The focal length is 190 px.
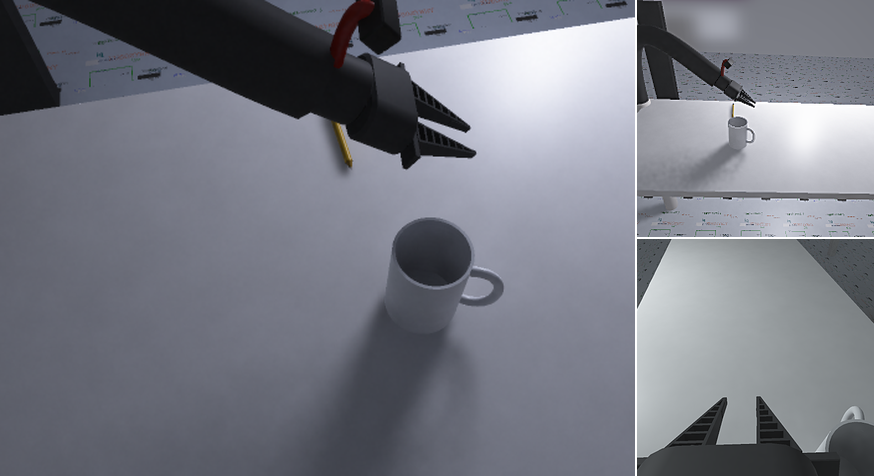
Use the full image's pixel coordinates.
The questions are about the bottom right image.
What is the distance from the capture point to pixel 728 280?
2.047 feet

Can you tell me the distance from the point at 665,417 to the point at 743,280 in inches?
19.17

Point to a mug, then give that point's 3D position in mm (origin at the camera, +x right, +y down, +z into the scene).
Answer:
(867, 448), at (127, 103, 214)

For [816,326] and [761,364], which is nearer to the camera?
[761,364]

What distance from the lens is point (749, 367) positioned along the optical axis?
37.4cm

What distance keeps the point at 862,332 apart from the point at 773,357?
8.89 inches

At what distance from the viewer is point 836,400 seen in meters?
0.32

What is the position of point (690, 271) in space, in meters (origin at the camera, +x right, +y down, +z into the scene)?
(-0.230, -0.306, 0.674)

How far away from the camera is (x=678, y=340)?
0.43 m

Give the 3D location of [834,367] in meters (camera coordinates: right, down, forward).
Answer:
(0.157, 0.019, 0.372)

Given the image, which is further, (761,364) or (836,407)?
(761,364)

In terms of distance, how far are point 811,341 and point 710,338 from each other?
22.8 centimetres

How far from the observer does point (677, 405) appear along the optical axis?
32.0 centimetres

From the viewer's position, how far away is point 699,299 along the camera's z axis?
546mm

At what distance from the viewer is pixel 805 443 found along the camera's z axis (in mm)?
276

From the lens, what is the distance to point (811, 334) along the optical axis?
17.28 inches

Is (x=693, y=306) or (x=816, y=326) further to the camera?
(x=693, y=306)

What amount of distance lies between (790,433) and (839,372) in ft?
0.52
